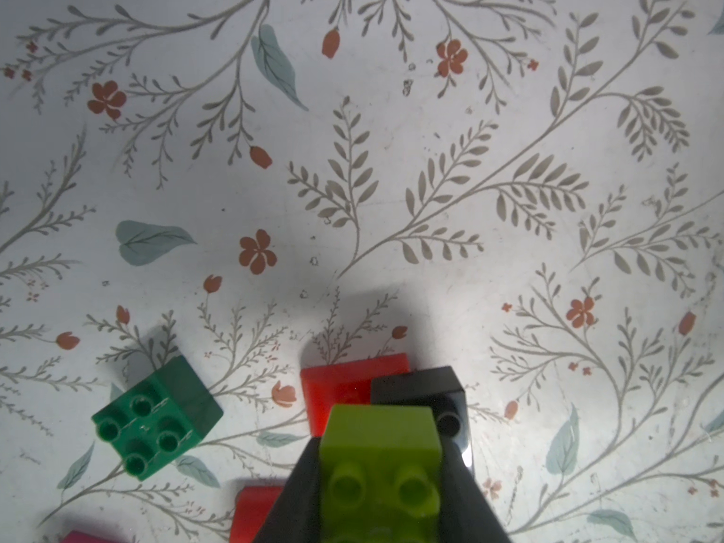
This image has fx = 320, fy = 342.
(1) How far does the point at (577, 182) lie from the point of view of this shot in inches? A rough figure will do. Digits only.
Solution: 5
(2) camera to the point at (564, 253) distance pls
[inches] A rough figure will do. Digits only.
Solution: 5
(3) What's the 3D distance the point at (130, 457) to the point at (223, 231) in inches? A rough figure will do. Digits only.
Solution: 4
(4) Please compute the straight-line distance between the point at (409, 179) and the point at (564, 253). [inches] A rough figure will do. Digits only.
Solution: 3
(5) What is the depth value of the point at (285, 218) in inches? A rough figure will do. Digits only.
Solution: 5
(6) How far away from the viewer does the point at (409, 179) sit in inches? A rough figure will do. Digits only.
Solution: 5
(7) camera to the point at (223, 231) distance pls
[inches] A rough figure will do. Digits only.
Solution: 5
